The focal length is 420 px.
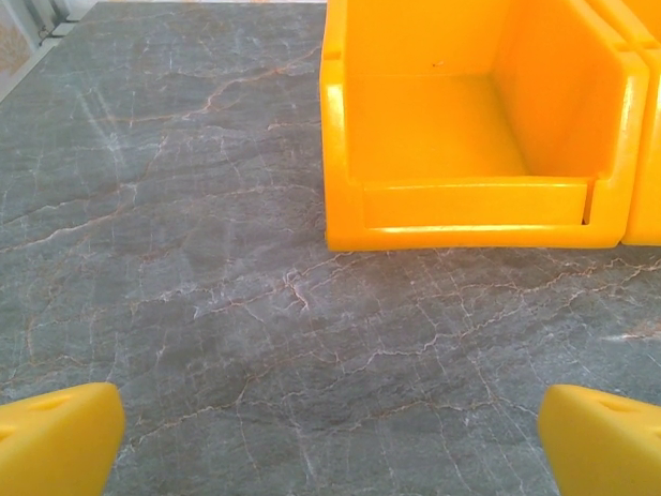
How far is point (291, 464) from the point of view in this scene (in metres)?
0.149

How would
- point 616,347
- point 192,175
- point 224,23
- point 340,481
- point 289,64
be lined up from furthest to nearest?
point 224,23 → point 289,64 → point 192,175 → point 616,347 → point 340,481

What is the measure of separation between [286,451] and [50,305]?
0.128 metres

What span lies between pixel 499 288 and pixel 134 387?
0.530 feet

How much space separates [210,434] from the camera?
6.11 inches

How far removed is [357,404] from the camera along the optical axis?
0.529 feet

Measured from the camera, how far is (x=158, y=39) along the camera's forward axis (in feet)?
1.121

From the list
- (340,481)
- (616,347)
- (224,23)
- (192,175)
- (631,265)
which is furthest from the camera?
(224,23)

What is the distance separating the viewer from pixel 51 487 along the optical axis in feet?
0.234

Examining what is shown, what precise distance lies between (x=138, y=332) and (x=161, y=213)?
2.74 inches

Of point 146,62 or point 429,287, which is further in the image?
point 146,62

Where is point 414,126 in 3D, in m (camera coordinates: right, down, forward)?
(0.051, -0.074, 0.259)

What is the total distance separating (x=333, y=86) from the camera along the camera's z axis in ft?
0.520

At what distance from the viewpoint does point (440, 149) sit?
24.6cm

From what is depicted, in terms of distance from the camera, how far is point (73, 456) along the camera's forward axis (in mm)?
77

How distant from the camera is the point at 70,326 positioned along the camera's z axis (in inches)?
7.22

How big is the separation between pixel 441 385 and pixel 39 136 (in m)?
0.282

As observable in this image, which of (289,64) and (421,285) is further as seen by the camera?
(289,64)

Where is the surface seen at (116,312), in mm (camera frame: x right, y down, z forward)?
(-96, 29, 187)

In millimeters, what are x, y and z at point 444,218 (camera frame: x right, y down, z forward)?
(46, -12, 170)

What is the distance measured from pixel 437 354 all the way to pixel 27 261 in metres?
0.201

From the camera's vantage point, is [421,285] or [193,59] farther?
[193,59]

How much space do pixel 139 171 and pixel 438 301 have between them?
18.2cm
